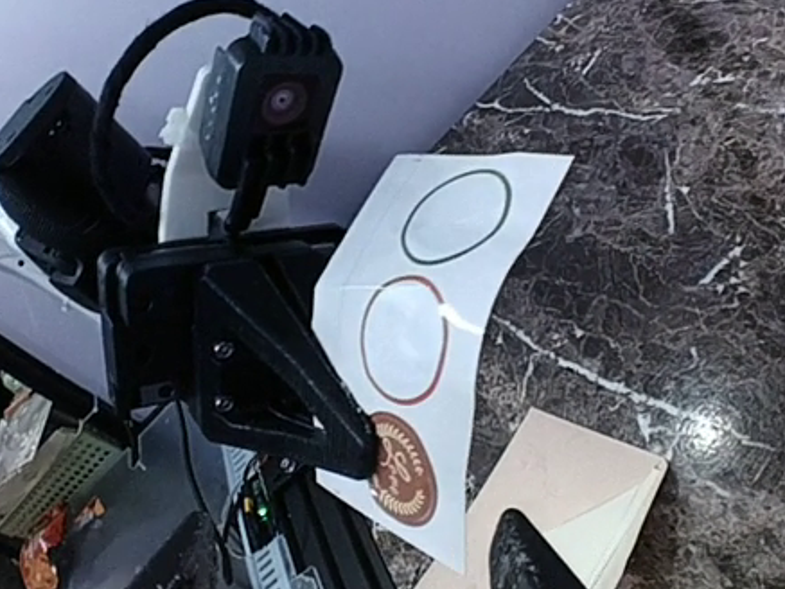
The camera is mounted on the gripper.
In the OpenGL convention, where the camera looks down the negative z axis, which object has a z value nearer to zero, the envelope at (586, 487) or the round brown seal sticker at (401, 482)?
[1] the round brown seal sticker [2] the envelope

[1]

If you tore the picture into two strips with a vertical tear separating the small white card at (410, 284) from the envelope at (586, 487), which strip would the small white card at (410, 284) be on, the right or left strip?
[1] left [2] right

[1]

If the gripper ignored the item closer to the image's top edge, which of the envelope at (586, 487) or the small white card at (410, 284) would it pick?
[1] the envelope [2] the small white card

[1]

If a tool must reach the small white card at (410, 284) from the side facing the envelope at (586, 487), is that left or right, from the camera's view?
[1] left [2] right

[2]

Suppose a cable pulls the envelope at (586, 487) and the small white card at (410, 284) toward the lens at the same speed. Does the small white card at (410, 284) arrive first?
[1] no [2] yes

[2]

